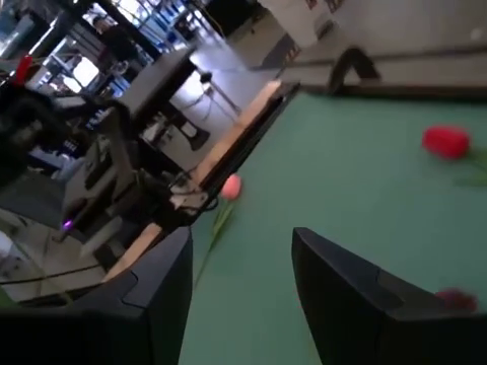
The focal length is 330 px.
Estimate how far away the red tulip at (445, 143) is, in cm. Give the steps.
Actual size ≈ 3.5 cm
Endpoints: (445, 126), (445, 158)
Apparent size = 158 - 126 = 32 px
Distance = focal length × actual size / apparent size = 330 × 3.5 / 32 = 36.1 cm
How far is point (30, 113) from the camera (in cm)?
39.2
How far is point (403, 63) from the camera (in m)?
1.872
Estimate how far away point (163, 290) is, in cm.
7.0
